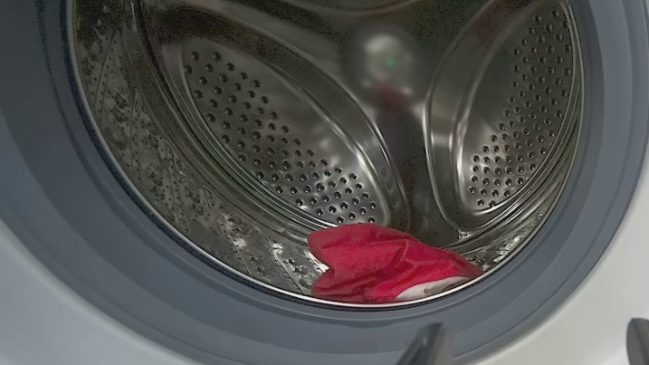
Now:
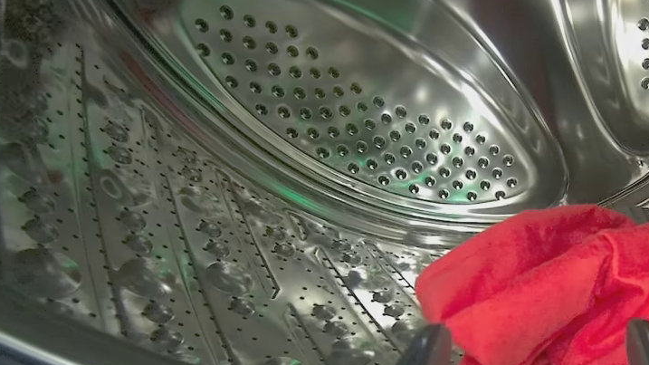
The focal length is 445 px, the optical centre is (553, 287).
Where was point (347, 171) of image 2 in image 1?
[254, 175]
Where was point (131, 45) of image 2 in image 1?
[143, 50]
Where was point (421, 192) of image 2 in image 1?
[303, 206]
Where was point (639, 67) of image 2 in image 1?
[469, 180]
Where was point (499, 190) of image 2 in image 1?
[360, 222]
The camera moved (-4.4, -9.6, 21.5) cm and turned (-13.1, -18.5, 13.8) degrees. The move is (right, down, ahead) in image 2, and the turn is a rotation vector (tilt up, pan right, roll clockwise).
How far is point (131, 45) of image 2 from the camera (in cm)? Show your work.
In image 1: (143, 50)
Lens distortion: too large to triangulate
Estimated depth ≈ 29.0 cm
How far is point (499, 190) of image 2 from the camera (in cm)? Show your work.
In image 1: (360, 222)
Lens distortion: small
Without the rotation = (360, 222) rotated by (13.1, 18.5, -13.8) degrees = (487, 154)
Disparity in y = 154 - 190 = -36 px
Pixels from centre = 154 - 287 = -133 px
Depth = (focal length · move down - pixels from centre · move ahead) / disparity = (445 · (-9.6) - (-133) · 21.5) / (-36) = (-4272 - (-2859.5)) / (-36) = -1412.5 / (-36) = 39.2 cm
